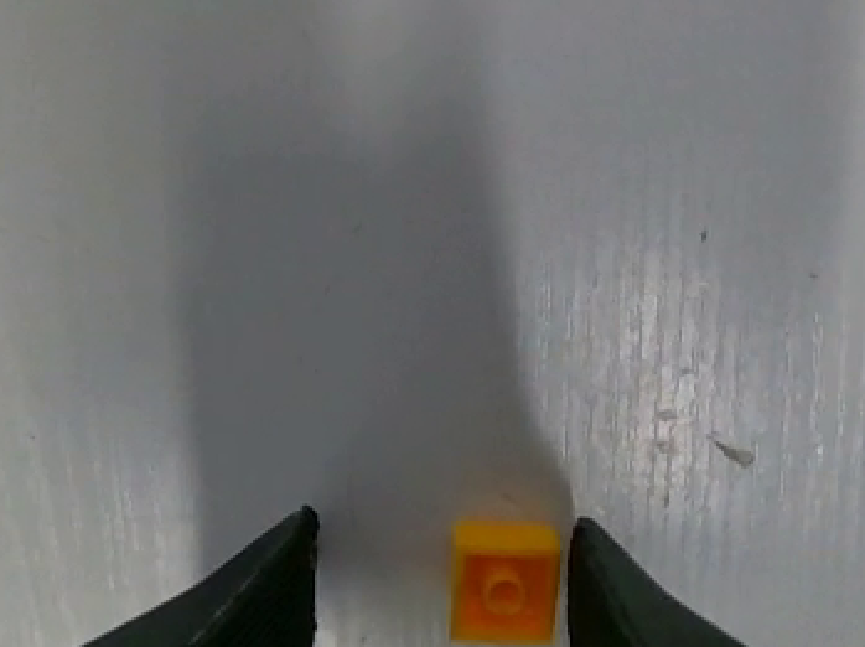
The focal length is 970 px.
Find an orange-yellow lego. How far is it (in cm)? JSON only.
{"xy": [506, 561], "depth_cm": 14.6}
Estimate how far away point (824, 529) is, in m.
0.155
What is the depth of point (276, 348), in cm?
14.2
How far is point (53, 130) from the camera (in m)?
0.132
